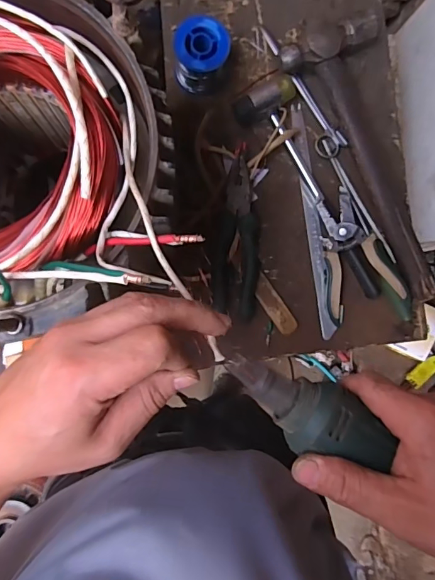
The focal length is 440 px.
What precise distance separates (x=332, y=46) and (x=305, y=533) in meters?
0.529

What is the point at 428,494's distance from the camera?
225mm

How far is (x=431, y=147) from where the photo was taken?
2.059 feet

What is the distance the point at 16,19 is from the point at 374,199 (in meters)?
0.417

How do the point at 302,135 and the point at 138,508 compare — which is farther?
the point at 302,135

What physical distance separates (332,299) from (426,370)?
0.965 meters

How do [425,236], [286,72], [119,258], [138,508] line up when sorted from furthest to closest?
[425,236], [286,72], [138,508], [119,258]

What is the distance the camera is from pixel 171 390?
24.8cm

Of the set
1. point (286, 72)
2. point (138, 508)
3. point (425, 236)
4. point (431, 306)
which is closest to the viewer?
point (138, 508)

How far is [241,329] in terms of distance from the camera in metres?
0.545

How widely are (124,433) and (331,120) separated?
1.577 feet

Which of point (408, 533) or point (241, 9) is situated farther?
point (241, 9)

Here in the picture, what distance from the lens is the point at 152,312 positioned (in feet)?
0.776

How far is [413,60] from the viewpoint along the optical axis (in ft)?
2.228

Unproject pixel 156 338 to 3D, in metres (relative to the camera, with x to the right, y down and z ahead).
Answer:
(-0.030, 0.024, 0.219)

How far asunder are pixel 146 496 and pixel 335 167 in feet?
1.426

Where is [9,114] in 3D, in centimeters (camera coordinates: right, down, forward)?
(-17.7, -14.9, 37.5)

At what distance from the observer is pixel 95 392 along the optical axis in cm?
21.4

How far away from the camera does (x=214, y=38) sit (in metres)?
0.501

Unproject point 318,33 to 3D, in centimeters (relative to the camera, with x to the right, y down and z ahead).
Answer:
(12.0, -30.5, 52.4)

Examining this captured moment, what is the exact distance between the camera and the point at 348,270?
21.44 inches

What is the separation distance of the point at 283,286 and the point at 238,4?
36.6 cm

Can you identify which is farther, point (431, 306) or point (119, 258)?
point (431, 306)
